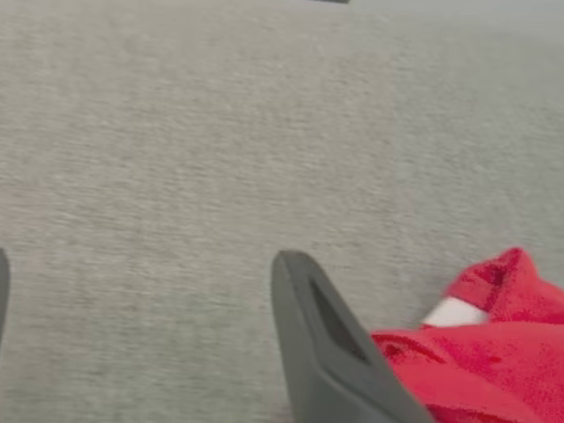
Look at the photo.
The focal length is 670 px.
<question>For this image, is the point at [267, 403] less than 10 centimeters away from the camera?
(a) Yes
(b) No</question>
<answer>(b)</answer>
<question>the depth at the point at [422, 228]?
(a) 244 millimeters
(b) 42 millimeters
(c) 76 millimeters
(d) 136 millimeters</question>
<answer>(a)</answer>
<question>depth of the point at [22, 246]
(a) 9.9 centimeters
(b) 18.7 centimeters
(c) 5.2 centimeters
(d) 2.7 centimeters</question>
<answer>(b)</answer>
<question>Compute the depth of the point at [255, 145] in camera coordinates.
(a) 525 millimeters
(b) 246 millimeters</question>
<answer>(b)</answer>
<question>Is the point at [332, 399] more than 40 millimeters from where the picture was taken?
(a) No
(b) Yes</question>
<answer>(b)</answer>
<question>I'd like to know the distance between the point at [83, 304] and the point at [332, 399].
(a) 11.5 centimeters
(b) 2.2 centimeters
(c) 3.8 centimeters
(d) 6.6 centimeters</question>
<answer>(a)</answer>
